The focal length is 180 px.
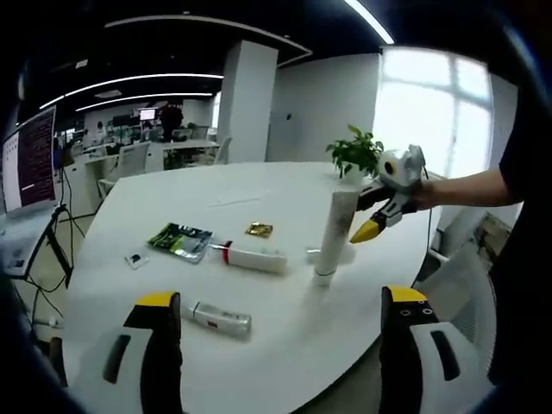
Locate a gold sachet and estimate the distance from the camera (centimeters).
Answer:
[258, 229], 49.2 centimeters

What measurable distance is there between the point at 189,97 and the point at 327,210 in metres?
6.642

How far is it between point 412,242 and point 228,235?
58.8cm

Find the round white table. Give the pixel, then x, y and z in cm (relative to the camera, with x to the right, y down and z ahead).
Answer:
(285, 181), at (2.7, -13.1, 94.4)

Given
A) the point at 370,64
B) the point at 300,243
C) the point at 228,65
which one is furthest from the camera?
the point at 228,65

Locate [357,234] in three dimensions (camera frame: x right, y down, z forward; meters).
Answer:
(0.121, 0.043, 0.265)

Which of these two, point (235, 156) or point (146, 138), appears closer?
point (235, 156)

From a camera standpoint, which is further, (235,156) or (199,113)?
(199,113)

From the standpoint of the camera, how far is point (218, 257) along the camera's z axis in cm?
37.2

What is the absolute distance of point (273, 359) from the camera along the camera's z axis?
0.187 m

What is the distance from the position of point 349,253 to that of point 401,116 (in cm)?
243.8

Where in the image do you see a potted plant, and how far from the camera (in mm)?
[352, 153], 992 mm

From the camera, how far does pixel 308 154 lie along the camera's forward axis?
330.2 centimetres

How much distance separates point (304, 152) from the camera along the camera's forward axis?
335.0cm

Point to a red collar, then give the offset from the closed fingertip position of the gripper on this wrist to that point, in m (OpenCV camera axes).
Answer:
(226, 253), offset (-0.104, 0.042, 0.221)

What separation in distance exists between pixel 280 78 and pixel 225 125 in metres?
2.020

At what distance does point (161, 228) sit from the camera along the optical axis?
16.84 inches

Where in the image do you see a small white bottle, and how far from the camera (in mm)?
(221, 320), 210 mm

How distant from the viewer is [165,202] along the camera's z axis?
22.60 inches

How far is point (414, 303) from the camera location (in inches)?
2.74

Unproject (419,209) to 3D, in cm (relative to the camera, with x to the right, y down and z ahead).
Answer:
(27.6, 0.5, 28.5)

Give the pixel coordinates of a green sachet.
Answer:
(181,239)

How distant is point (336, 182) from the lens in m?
1.063
